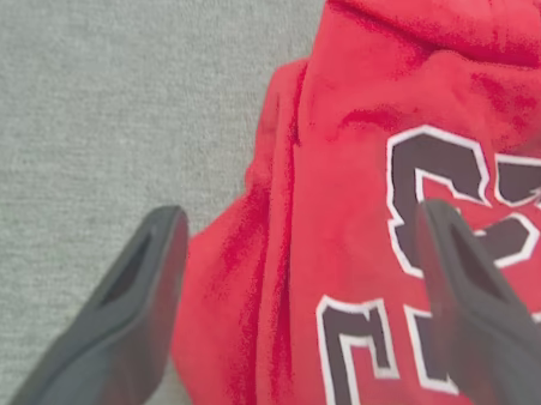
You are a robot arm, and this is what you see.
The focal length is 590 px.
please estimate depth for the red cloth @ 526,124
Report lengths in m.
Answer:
0.219 m
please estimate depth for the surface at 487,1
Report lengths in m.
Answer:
0.225 m
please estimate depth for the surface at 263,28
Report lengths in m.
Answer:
0.267 m
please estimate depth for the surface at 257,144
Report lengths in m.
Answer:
0.227 m
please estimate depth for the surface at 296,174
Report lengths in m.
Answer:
0.193 m
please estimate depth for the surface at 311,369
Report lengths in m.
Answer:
0.155 m
